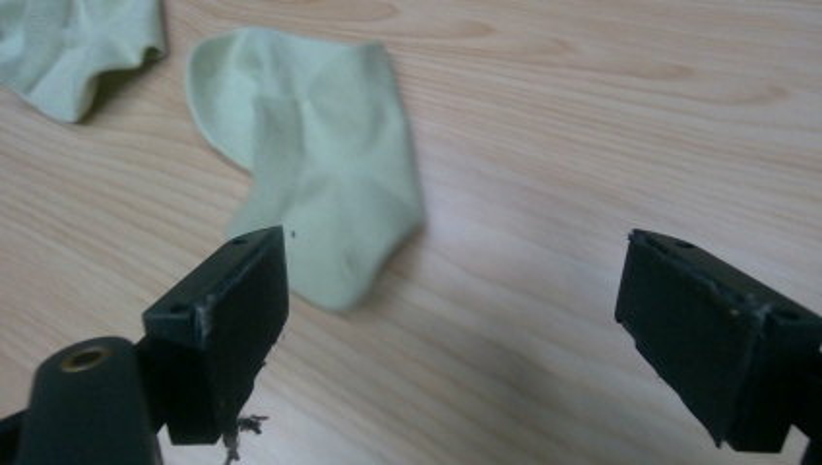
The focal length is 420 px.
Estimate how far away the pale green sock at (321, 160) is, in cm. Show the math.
Real span ≈ 7.0 cm
Opposite edges: (254, 181), (409, 133)
Span in pixels = √((409 − 254)² + (181 − 133)²) = 162 px
Distance from the camera = focal length × real span / span in pixels = 420 × 7.0 / 162 = 18.1 cm
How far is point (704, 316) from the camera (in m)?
0.071
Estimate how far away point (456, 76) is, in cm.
18.7
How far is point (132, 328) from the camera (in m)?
0.160
